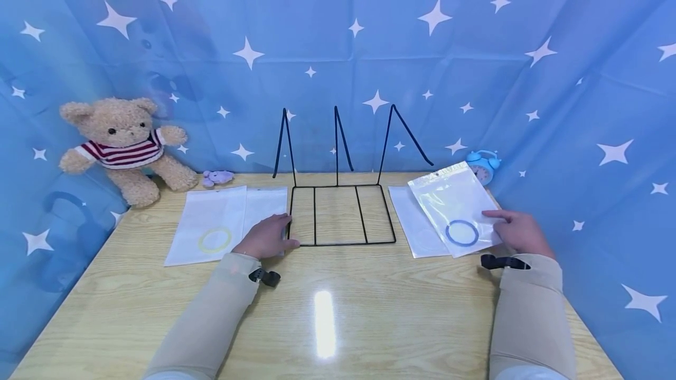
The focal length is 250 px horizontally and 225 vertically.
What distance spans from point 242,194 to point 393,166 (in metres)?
0.445

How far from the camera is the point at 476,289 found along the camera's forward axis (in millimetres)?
517

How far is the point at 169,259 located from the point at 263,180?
12.41 inches

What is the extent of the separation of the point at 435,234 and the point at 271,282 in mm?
399

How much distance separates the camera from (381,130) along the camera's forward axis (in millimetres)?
676

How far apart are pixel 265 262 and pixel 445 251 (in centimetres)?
40.8

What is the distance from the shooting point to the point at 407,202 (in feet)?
2.233

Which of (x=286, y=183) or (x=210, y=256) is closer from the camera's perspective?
(x=210, y=256)

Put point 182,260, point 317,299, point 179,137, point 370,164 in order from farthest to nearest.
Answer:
point 370,164
point 179,137
point 182,260
point 317,299

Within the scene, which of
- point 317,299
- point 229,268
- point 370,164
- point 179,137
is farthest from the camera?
point 370,164

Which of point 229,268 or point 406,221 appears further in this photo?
point 406,221

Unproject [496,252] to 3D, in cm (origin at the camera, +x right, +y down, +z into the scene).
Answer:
(41.3, 17.3, 62.2)

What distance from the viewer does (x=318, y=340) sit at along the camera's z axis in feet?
1.443

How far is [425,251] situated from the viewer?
1.890 ft

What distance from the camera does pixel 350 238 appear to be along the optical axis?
600 mm

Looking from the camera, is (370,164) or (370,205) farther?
(370,164)

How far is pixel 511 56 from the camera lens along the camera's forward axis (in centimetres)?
52.6

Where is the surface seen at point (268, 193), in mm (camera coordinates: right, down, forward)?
(-173, 11, 695)

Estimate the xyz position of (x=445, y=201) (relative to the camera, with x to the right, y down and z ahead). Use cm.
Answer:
(29.3, 3.2, 63.9)

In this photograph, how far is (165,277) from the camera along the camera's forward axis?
0.520m

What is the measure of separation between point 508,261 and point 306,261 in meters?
0.401

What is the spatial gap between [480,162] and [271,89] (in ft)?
1.966

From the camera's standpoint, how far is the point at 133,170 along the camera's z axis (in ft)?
2.065
